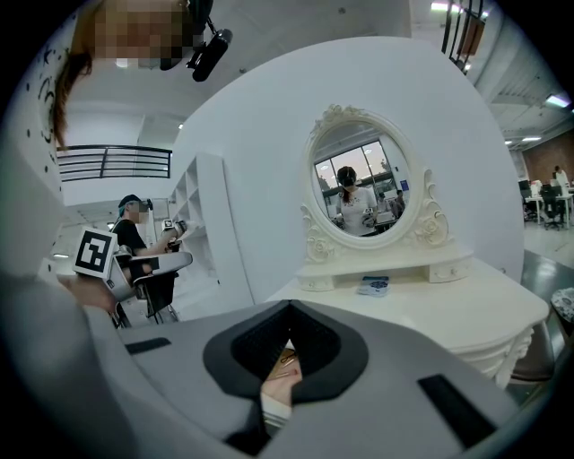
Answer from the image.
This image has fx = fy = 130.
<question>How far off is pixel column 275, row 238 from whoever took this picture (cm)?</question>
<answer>It's roughly 88.8 centimetres from the lens.</answer>
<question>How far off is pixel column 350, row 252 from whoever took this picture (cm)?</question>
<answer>It's roughly 59.9 centimetres from the lens.</answer>
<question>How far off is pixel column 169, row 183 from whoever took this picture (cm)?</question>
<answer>It's roughly 242.4 centimetres from the lens.</answer>
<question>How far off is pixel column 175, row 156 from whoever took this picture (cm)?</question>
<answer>It's roughly 217.3 centimetres from the lens.</answer>
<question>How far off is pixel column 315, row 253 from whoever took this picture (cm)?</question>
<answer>It's roughly 69.1 centimetres from the lens.</answer>
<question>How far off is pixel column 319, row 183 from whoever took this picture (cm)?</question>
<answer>It's roughly 66.9 centimetres from the lens.</answer>
